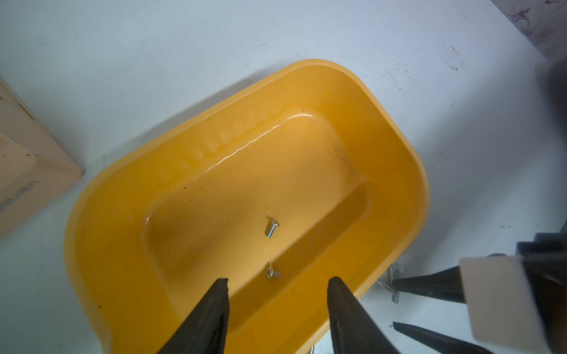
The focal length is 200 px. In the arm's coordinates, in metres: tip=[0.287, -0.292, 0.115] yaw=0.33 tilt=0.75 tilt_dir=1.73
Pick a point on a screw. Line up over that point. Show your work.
Screw: at (274, 224)
Going straight down, the gripper lands at: (264, 259)
Gap right in the picture ≈ 0.009 m
Gap up in the picture ≈ 0.031 m
Picture right, in the arm's axes = (cos(yaw), sin(yaw)) = (cos(0.33), sin(0.33)) = (0.946, 0.324)
Picture up, in the arm's axes = (-sin(yaw), cos(yaw)) = (-0.324, 0.946)
Move = gap right · picture right + gap up · picture up = 0.009 · (0.946, 0.324) + 0.031 · (-0.324, 0.946) = (-0.002, 0.032) m
Goal = tip + move = (0.287, -0.292) + (-0.002, 0.032) = (0.285, -0.260) m
Distance to move = √((-0.002)² + 0.032²) = 0.032 m
Lined up to begin with (within 0.02 m)? 0.032 ≥ 0.02, so no
